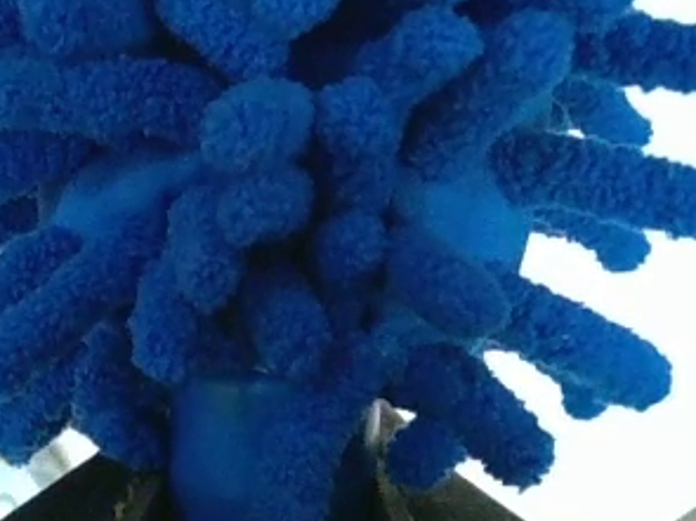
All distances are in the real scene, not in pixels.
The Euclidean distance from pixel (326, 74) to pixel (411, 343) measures 1.2 inches.
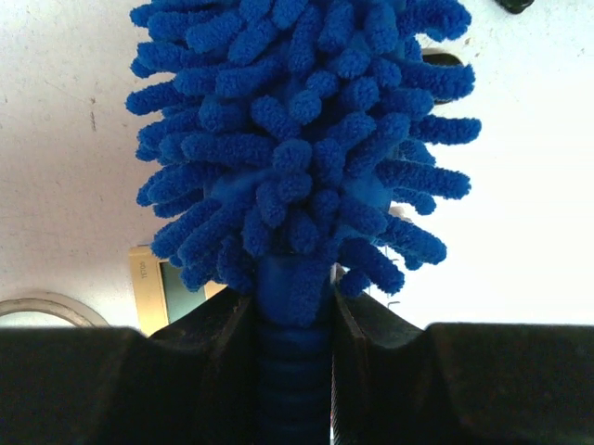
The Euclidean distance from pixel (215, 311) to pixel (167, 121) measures 2.4 inches.
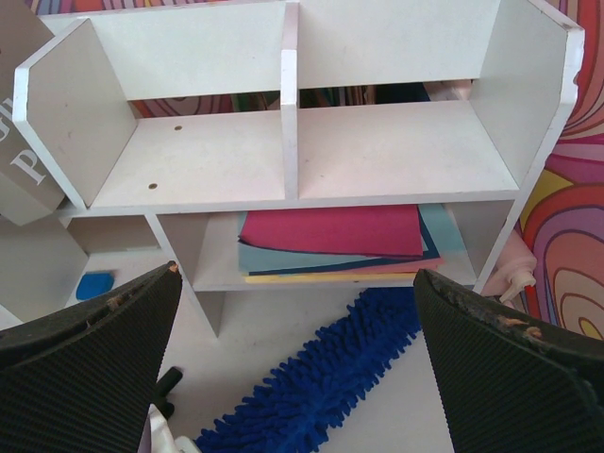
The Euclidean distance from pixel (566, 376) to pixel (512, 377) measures 0.7 inches.
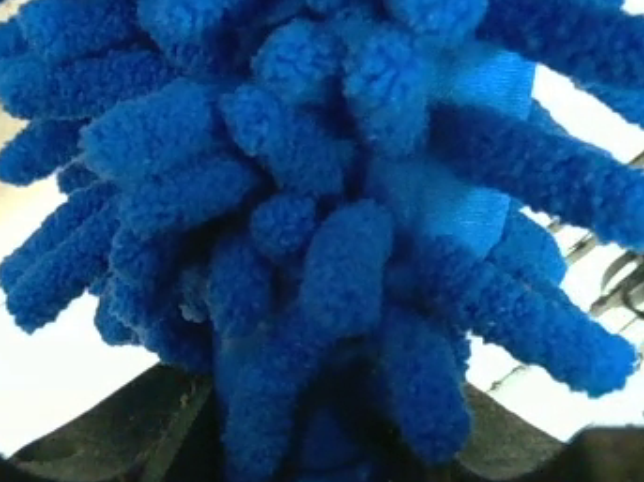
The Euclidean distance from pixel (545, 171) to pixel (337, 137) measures 0.9 inches.
